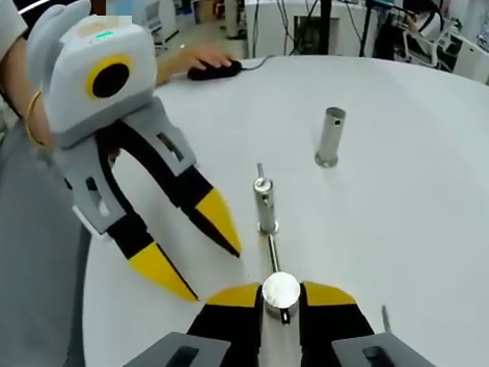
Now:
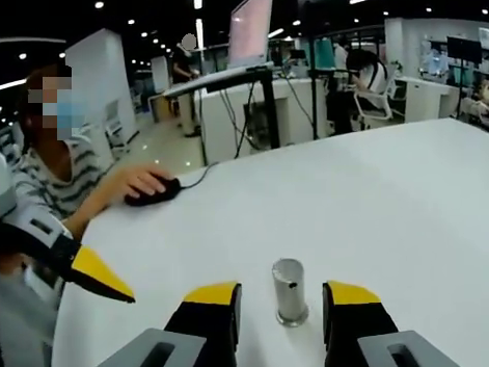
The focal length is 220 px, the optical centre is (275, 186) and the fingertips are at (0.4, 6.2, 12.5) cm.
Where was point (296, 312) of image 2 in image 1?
[330, 156]
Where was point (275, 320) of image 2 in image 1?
[313, 160]
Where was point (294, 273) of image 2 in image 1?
[338, 116]
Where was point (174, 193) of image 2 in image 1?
[236, 72]
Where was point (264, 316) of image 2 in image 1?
[303, 157]
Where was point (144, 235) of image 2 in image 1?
[205, 104]
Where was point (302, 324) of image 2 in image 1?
[332, 167]
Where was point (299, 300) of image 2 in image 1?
[336, 145]
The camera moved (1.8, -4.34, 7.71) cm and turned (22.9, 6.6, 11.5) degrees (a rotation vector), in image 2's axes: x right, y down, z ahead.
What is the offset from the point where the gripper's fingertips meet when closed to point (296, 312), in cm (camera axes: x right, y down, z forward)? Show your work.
Match in image 1: (330, 156)
Lens distortion: too large to triangulate
Estimated depth ~ 13.9 cm
Right of the camera ~ 1.5 cm
Down from the camera ~ 9.0 cm
Offset = (right, down, depth) - fingertips = (1.5, 9.0, 13.9) - (0.4, 6.2, 12.5) = (1.1, 2.8, 1.4) cm
Between the fingers? no
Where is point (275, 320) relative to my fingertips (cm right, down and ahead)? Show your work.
Match in image 1: (313, 160)
Lens distortion: too large to triangulate
Estimated depth ~ 15.3 cm
Right of the camera ~ 0.0 cm
Down from the camera ~ 10.8 cm
Offset = (right, down, depth) - fingertips = (0.0, 10.8, 15.3) - (0.4, 6.2, 12.5) = (-0.4, 4.6, 2.8) cm
Between the fingers? no
